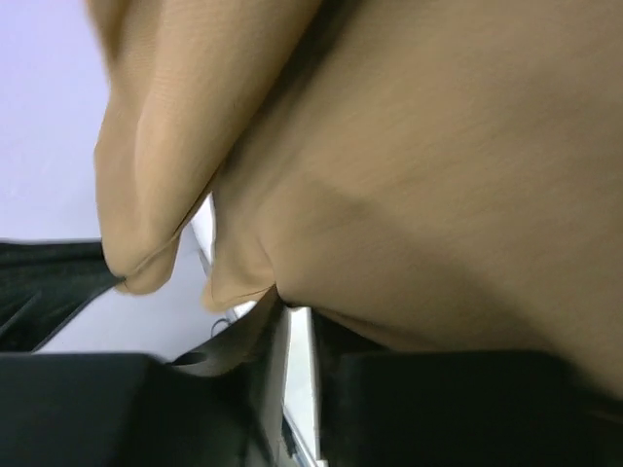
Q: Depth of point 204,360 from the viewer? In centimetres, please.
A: 7.0 cm
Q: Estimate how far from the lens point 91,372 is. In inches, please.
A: 1.3 in
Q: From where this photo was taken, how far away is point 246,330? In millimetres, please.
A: 92 mm
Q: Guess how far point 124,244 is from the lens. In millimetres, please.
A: 174 mm
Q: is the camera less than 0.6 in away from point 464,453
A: no
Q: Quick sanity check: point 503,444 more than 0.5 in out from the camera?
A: yes
